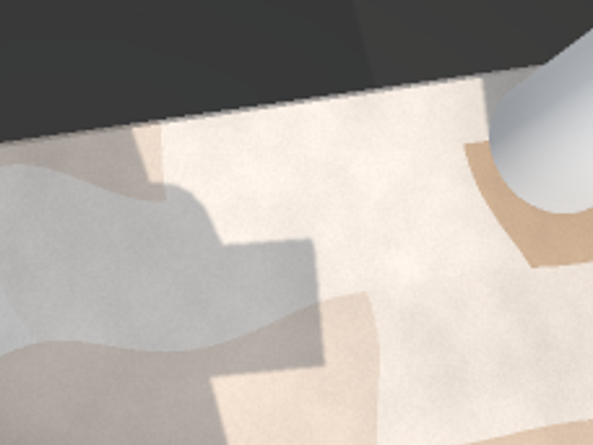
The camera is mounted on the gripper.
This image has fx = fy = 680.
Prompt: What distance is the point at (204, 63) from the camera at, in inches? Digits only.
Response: 39.7

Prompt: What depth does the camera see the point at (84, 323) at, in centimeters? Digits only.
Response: 15.4

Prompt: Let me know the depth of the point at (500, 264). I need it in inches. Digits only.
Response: 7.6

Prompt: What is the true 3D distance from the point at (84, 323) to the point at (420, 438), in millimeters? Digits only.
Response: 87

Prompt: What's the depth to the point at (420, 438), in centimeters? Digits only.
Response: 17.3

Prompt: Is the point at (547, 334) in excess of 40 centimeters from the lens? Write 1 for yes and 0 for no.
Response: 0

